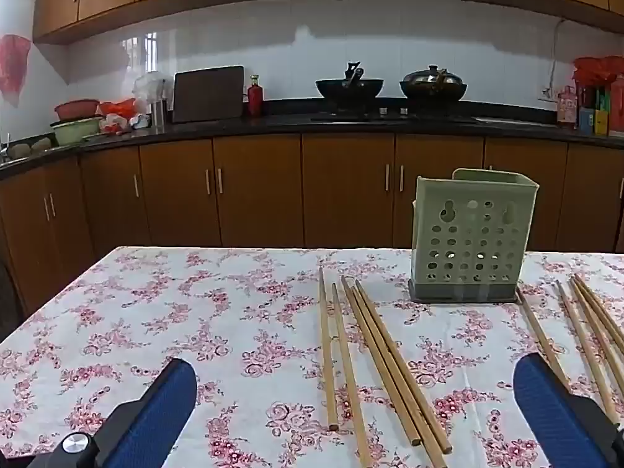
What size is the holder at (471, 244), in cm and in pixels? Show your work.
True size ≈ 15.8 cm
Edge pixels: (469, 302), (478, 169)
Size in pixels = √((478 − 469)² + (302 − 169)²) = 133 px
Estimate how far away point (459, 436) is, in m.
0.25
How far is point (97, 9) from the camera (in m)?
1.40
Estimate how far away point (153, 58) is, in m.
1.86
